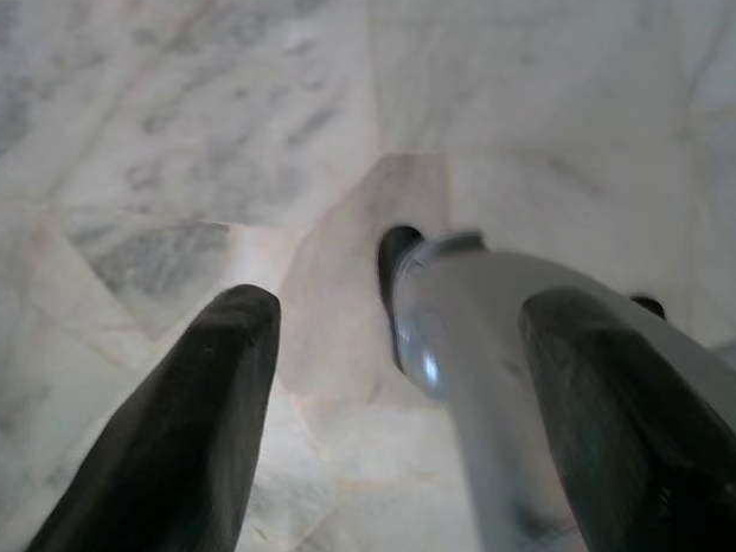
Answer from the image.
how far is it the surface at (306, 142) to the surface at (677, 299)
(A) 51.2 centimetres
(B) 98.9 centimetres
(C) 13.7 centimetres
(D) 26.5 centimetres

A

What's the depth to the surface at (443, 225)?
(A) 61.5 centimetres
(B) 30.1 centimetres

A

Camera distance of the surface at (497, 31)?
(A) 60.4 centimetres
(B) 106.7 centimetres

A

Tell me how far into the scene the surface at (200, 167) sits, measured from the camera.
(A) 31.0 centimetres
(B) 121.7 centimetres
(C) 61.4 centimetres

C

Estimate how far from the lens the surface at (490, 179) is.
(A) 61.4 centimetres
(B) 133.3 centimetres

A

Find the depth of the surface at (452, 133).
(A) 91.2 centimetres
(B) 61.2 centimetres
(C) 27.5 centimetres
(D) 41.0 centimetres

B

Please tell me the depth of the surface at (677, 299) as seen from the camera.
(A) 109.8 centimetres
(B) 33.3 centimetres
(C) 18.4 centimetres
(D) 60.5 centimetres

D

